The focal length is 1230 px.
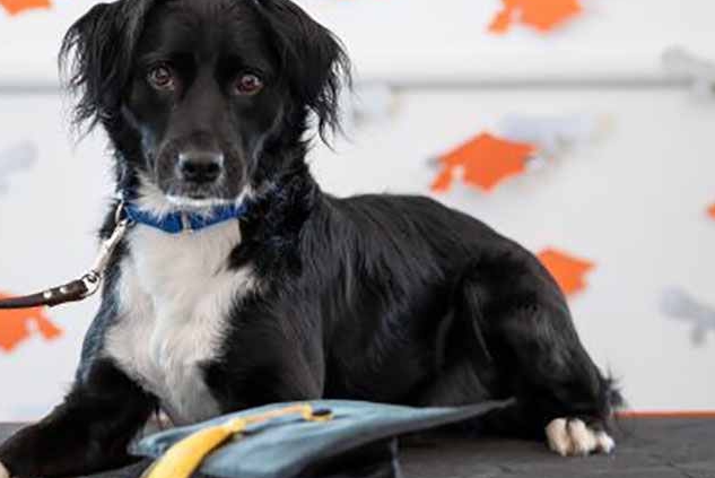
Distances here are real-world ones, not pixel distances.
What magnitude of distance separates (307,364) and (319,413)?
0.42 metres

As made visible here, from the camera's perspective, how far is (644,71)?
9.67 feet

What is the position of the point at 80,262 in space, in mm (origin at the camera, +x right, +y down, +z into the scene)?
(-667, 57, 2937)

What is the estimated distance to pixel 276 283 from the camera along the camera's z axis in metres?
1.79

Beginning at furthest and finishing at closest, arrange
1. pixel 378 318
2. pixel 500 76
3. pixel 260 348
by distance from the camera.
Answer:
pixel 500 76
pixel 378 318
pixel 260 348

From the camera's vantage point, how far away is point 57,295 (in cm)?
177

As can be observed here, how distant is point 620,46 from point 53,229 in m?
1.43

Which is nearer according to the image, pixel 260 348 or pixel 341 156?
pixel 260 348

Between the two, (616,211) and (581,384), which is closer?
(581,384)

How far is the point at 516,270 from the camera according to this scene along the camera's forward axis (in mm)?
2173

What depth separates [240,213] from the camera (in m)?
1.82

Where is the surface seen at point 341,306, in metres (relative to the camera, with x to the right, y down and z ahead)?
(-0.03, 0.11, 1.97)

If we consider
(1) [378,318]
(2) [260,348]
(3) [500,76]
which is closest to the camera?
(2) [260,348]

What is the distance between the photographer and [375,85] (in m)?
2.92

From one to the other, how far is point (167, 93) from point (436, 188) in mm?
1288

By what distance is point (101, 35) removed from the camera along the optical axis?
1.81m

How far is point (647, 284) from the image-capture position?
3.00 m

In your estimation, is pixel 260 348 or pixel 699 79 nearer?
pixel 260 348

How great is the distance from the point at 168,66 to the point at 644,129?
5.07 ft

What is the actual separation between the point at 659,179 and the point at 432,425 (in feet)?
6.08

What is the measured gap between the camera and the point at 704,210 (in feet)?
9.84

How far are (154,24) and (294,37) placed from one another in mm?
209

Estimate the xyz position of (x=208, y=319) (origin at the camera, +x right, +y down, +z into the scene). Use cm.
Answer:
(-21, 11, 176)
